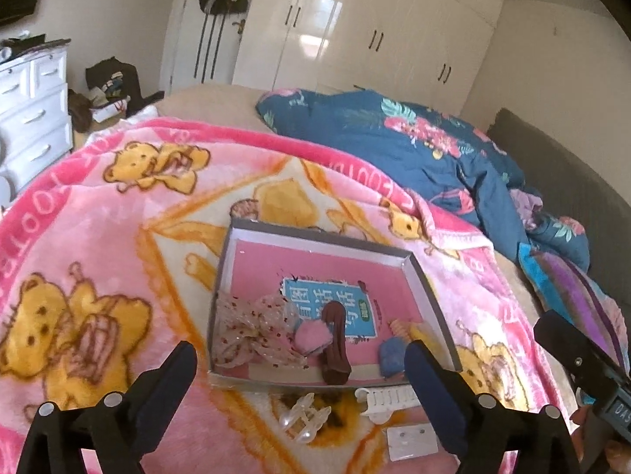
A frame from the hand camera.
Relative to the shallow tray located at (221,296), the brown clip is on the right in the image.
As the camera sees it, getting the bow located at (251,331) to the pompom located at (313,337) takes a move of 0.06 meters to the right, 0.01 meters down and 0.01 meters forward.
